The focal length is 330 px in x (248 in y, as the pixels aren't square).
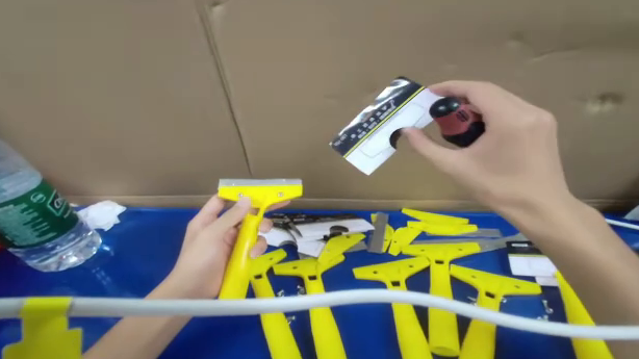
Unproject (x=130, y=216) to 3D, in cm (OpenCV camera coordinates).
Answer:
(-36.7, 9.5, 61.1)

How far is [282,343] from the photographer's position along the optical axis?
341mm

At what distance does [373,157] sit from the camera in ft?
1.054

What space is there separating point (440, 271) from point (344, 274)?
0.400ft

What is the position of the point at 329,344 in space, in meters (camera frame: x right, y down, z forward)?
(0.010, 0.226, 0.339)

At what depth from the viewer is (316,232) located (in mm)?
470

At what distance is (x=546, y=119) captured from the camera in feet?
0.791

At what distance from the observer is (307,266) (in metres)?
0.440

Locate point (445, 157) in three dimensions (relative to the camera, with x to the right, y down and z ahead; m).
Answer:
(0.101, -0.023, 0.271)

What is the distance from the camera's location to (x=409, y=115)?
305 millimetres

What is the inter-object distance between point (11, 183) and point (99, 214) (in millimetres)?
211

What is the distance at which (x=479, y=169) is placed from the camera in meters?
0.258

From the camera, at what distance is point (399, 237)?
0.499 metres

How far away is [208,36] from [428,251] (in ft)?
1.490

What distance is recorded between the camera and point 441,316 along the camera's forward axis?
1.209 feet
